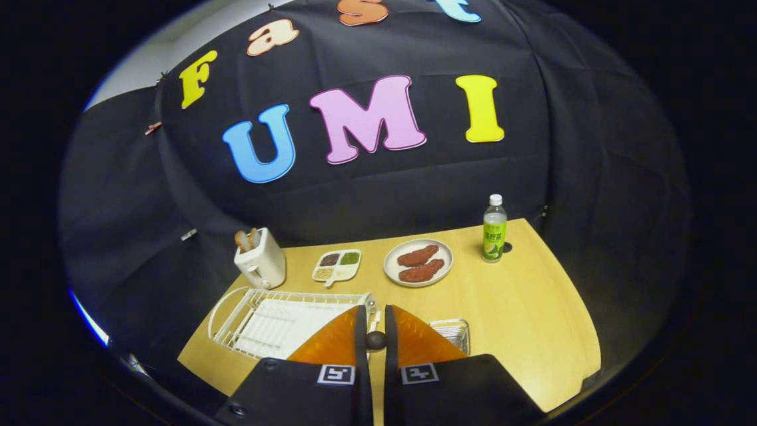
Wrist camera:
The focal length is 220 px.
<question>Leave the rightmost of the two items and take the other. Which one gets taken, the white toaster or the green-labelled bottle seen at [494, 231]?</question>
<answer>The white toaster.</answer>
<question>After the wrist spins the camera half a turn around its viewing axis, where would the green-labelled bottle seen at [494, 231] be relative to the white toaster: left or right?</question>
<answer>Left.</answer>
